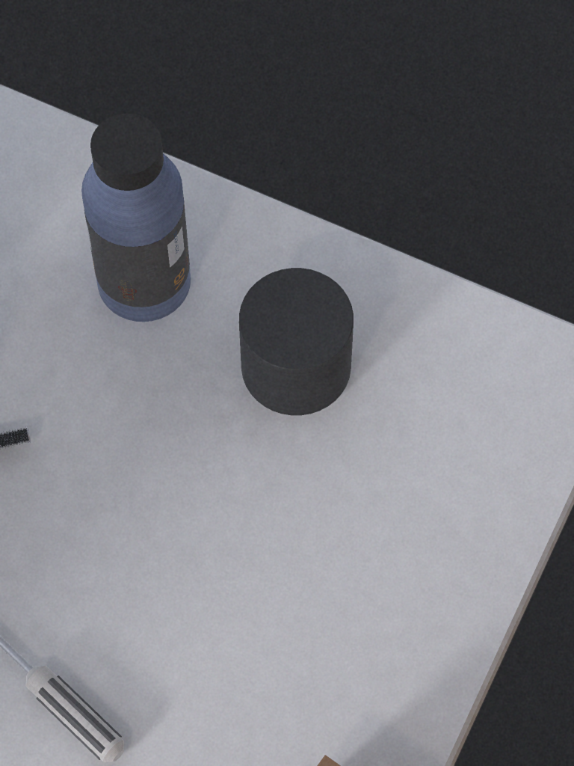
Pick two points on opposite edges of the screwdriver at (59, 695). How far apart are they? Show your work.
Actual size: about 1.3 cm
Edge pixels: (47, 709), (69, 686)
Size in pixels = sqrt((69 - 47)^2 + (709 - 686)^2) = 32 px
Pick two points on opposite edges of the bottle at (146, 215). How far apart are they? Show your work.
Actual size: about 4.3 cm
Edge pixels: (86, 222), (185, 212)
Size in pixels = sqrt((185 - 86)^2 + (222 - 212)^2) = 100 px
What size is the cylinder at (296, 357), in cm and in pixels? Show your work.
Actual size: about 6.8 cm
Edge pixels: (296, 268), (296, 414)
Size in pixels = 414 - 268 = 146 px
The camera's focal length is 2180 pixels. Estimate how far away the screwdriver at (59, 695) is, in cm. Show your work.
Distance = focal length * actual size / size in pixels = 2180 * 1.3 / 32 = 88.6 cm
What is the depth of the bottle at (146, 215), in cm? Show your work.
Distance = focal length * actual size / size in pixels = 2180 * 4.3 / 100 = 93.7 cm
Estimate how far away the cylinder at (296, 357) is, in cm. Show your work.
Distance = focal length * actual size / size in pixels = 2180 * 6.8 / 146 = 101.5 cm
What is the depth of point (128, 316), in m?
1.008
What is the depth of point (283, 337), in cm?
95.3
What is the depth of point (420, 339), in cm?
100.7
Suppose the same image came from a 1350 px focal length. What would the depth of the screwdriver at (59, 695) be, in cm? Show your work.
Distance = focal length * actual size / size in pixels = 1350 * 1.3 / 32 = 54.8 cm
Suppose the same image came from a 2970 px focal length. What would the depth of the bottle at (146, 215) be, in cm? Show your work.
Distance = focal length * actual size / size in pixels = 2970 * 4.3 / 100 = 127.7 cm
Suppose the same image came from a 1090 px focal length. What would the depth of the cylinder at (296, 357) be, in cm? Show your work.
Distance = focal length * actual size / size in pixels = 1090 * 6.8 / 146 = 50.8 cm
